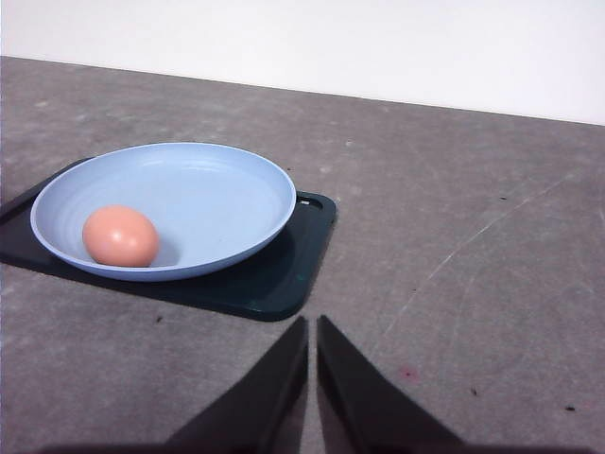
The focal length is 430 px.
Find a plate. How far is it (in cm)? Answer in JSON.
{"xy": [217, 200], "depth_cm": 38.2}
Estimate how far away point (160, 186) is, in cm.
39.4
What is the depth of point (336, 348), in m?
0.101
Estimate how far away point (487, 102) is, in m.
0.670
